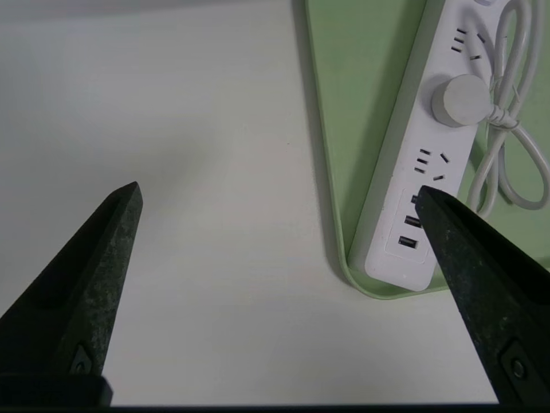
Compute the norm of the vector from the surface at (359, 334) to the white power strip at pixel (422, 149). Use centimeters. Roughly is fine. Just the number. 14
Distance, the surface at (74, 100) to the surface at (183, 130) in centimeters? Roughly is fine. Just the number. 8
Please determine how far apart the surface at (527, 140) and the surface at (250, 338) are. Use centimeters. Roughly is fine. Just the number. 23
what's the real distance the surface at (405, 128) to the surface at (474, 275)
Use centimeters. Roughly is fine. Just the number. 17
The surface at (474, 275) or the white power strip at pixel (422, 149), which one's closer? surface at (474, 275)
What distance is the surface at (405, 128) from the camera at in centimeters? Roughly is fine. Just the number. 25
